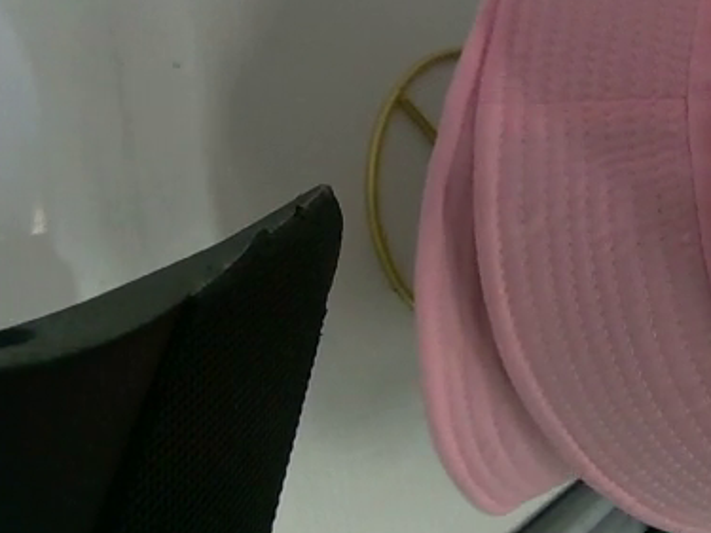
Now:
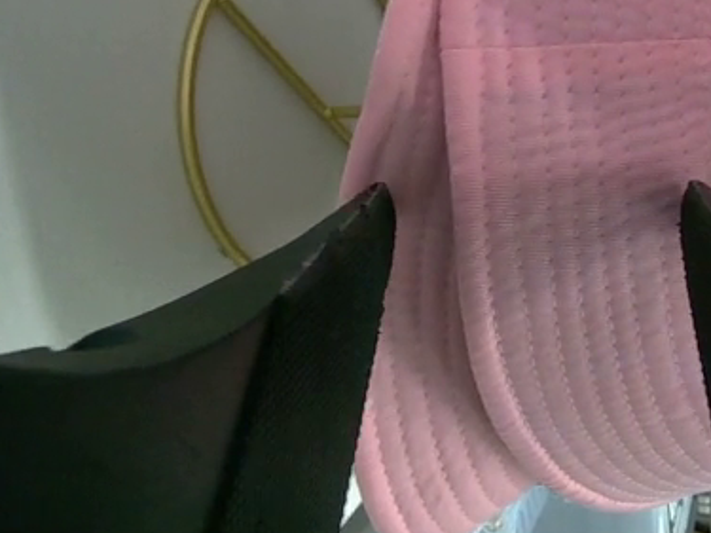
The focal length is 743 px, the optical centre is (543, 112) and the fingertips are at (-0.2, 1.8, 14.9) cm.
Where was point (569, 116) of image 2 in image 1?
[565, 153]
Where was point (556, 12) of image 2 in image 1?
[561, 81]
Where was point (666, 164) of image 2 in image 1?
[640, 190]
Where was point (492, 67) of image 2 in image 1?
[509, 117]
